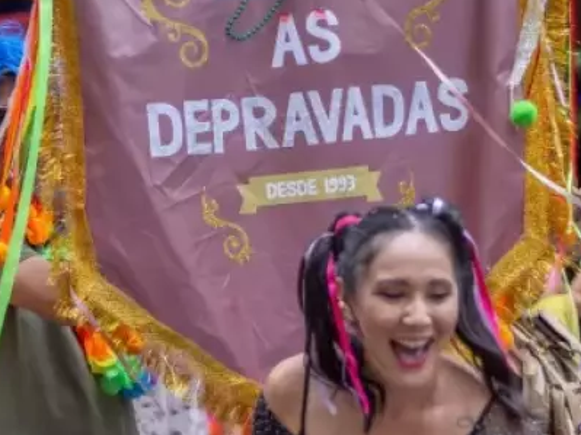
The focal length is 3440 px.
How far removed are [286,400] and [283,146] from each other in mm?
1253

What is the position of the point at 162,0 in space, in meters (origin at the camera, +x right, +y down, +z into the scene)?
(-0.27, -0.45, 7.14)

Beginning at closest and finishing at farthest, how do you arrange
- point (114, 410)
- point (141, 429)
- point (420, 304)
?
point (420, 304)
point (114, 410)
point (141, 429)

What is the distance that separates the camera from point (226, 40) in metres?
7.12

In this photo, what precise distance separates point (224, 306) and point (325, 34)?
603 mm

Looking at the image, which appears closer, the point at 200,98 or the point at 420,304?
the point at 420,304

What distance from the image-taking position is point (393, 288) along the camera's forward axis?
5561mm

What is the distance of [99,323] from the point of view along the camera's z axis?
6.92 meters

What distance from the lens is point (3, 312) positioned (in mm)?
6552

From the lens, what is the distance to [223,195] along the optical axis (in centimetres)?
715

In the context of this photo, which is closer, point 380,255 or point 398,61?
point 380,255

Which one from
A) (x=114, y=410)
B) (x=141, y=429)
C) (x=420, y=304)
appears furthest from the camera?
(x=141, y=429)

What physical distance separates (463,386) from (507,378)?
75mm

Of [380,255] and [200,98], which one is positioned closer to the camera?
[380,255]

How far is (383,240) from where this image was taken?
18.5 feet

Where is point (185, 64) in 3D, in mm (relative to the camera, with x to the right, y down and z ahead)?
(-218, -318, 7138)

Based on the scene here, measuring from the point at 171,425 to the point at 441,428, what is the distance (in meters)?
5.78

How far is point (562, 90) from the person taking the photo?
7.16 metres

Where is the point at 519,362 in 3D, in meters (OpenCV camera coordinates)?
(0.52, 0.33, 7.85)

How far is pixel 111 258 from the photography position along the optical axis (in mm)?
7073

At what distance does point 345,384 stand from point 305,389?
0.59 feet

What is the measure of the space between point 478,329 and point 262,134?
1.49 metres

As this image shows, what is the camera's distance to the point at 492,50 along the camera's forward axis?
7194 millimetres
